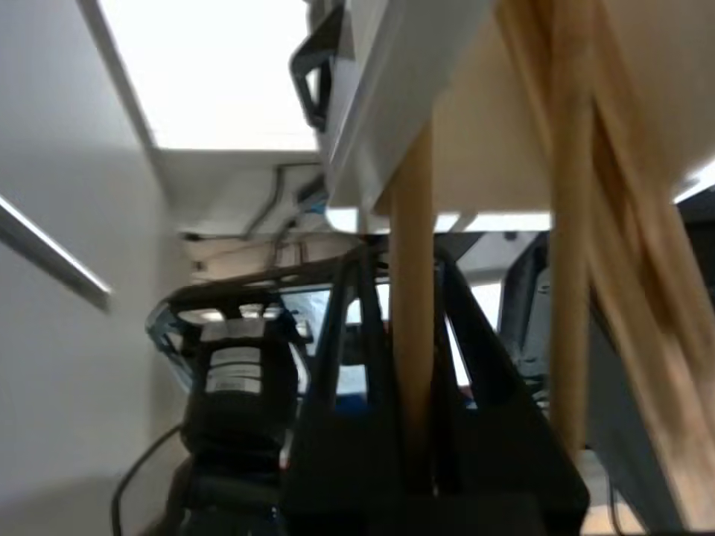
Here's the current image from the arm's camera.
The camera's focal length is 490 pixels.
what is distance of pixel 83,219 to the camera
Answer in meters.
About 0.586 meters
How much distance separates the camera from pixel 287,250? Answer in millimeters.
About 1592 millimeters
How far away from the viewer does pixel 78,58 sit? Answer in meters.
About 0.609 meters
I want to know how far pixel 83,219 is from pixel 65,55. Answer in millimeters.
About 193 millimeters
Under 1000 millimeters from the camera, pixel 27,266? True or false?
True
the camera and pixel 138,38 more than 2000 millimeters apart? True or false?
False
